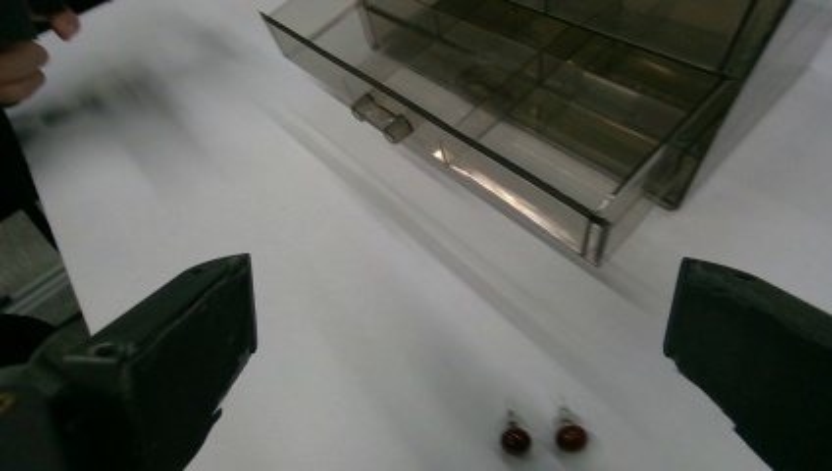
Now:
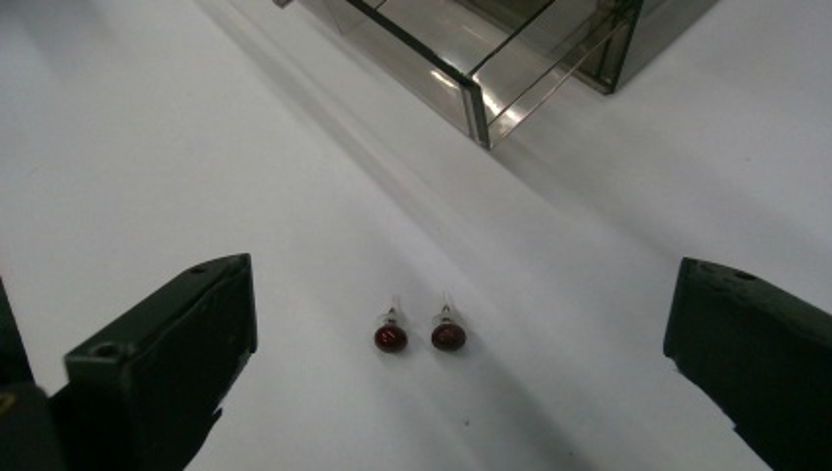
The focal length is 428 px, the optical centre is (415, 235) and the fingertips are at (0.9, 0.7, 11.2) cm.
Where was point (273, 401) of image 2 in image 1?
out of view
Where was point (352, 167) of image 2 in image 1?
[448, 276]
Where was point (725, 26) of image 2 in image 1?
[760, 152]
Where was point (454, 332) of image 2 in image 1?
[578, 434]
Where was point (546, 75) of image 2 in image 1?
[635, 205]
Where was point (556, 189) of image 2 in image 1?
[642, 294]
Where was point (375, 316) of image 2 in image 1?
[496, 419]
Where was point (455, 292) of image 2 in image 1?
[567, 394]
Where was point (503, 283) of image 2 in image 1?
[610, 384]
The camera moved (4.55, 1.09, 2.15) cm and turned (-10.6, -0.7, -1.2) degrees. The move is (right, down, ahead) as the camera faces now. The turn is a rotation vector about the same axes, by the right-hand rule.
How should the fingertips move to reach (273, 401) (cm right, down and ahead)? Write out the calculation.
Match in image 1: out of view, so can't triangulate
Depth ≈ 15.0 cm
Right of the camera = (x - centre x) * depth / focal length = (273 - 415) * 15.0 / 428 = -5.0 cm
Down from the camera = (y - centre y) * depth / focal length = (401 - 235) * 15.0 / 428 = 5.8 cm
Offset = (right, down, depth) - fingertips = (-5.0, 5.8, 15.0) - (0.9, 0.7, 11.2) = (-5.9, 5.1, 3.8) cm
If I closed now, would that point be between the fingertips? no
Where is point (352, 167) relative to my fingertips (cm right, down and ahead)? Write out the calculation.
Match in image 1: (448, 276)
Lens distortion: small
Corrected for the turn = (448, 276) rotated by (10.6, 0.7, 1.2) degrees = (453, 197)
Disparity in x = 453 - 352 = 101 px
Pixels from centre = 453 - 415 = 38 px
Depth = (focal length * move right - pixels from centre * move ahead) / disparity = (428 * 4.55 - 38 * 2.15) / 101 = (1947.4 - 81.7) / 101 = 1865.7 / 101 = 18.5 cm
Right of the camera = (x - centre x) * depth / focal length = (352 - 415) * 18.5 / 428 = -2.7 cm
Down from the camera = (y - centre y) * depth / focal length = (167 - 235) * 18.5 / 428 = -2.9 cm
Offset = (right, down, depth) - fingertips = (-2.7, -2.9, 18.5) - (0.9, 0.7, 11.2) = (-3.6, -3.6, 7.3) cm
If I closed now, would that point be between the fingertips? no
